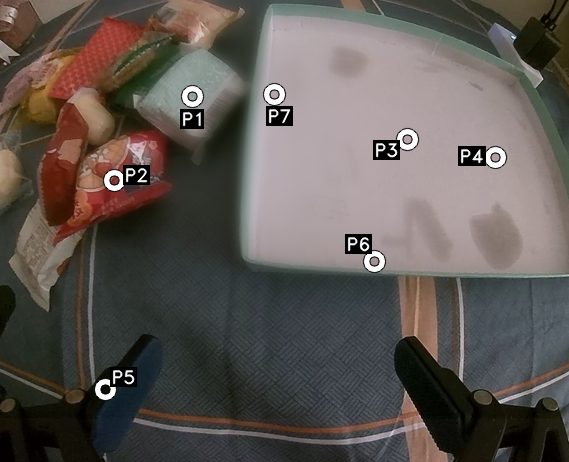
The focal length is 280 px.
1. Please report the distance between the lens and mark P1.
6.1 inches
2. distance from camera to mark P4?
7.2 inches
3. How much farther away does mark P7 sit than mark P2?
2.5 inches
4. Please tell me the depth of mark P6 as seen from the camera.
6.1 inches
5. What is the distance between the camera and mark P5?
2.4 inches
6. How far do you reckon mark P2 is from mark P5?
4.2 inches
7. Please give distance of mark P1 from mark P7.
2.5 inches
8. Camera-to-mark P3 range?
7.2 inches
